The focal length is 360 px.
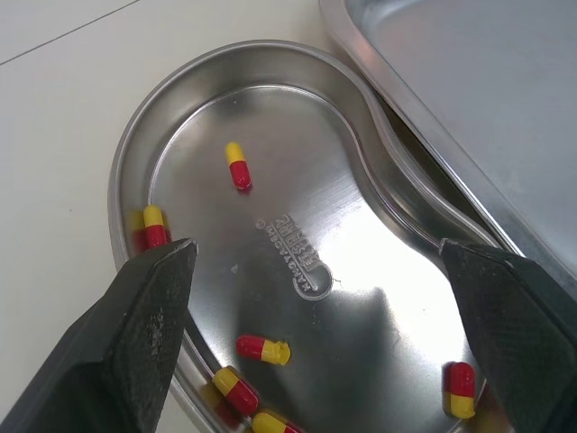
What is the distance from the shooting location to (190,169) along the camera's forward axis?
6.30 inches

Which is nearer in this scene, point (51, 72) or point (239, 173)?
point (239, 173)

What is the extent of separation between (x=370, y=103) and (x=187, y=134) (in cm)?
8.5

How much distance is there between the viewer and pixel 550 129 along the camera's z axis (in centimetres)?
16.3

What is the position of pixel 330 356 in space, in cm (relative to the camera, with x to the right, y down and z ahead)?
(1.5, 5.1, 13.1)

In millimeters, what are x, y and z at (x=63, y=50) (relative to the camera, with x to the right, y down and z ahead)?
(-122, -90, 189)

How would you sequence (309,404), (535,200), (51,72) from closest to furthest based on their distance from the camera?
1. (309,404)
2. (535,200)
3. (51,72)

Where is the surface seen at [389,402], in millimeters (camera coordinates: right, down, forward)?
(35, 65, 124)

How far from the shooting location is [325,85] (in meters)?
0.156

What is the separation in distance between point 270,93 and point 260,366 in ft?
0.393

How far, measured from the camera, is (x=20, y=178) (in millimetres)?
160

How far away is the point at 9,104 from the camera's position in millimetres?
177

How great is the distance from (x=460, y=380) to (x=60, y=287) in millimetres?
154

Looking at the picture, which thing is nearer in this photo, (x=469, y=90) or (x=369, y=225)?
(x=369, y=225)

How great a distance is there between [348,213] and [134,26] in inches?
6.19

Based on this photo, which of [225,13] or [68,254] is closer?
[68,254]

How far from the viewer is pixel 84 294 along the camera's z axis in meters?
0.139

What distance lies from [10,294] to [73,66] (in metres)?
0.118

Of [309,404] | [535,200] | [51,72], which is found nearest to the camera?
[309,404]

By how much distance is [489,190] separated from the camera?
0.127m

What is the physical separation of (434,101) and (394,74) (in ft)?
0.130

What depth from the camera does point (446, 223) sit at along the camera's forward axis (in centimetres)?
12.7

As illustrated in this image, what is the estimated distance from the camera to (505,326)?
0.240ft
